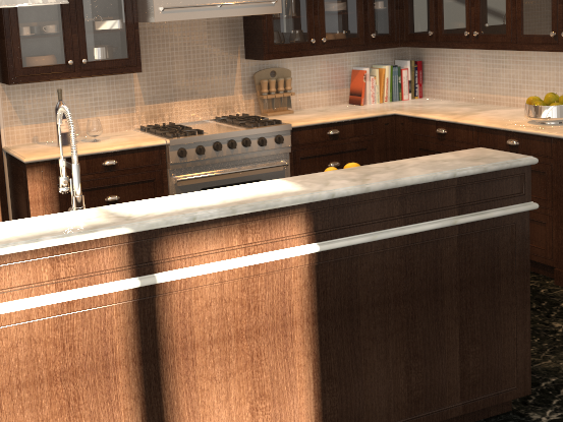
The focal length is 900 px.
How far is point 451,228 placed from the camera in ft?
11.6

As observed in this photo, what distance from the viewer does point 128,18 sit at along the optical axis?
5.83 m

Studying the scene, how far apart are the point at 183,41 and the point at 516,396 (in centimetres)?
359

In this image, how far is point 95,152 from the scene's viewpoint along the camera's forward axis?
555 centimetres

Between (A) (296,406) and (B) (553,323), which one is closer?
(A) (296,406)

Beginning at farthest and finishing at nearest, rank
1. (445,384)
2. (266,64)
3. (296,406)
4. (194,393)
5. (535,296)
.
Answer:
1. (266,64)
2. (535,296)
3. (445,384)
4. (296,406)
5. (194,393)

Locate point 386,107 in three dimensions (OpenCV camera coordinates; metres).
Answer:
(0.78, -0.78, 6.82)

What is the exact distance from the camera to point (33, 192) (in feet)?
17.8

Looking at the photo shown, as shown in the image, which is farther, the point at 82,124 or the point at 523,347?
the point at 82,124

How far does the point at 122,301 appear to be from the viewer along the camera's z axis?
2922 mm

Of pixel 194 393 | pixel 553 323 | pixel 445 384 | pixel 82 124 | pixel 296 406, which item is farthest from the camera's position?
pixel 82 124

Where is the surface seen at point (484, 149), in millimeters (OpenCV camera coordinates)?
(844, -260, 3861)

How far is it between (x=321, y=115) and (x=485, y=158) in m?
2.97

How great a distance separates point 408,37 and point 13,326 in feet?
15.7

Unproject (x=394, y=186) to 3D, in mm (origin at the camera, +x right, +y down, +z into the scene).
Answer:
(410, -92, 3351)

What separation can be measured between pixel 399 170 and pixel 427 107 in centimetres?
329

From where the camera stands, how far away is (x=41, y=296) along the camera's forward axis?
278 cm

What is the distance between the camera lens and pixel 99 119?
19.1 ft

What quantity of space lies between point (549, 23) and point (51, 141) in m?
3.29

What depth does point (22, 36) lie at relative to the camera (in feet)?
18.1

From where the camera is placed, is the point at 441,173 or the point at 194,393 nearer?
the point at 194,393

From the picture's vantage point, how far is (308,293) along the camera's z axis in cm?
328

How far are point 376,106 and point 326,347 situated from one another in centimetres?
382
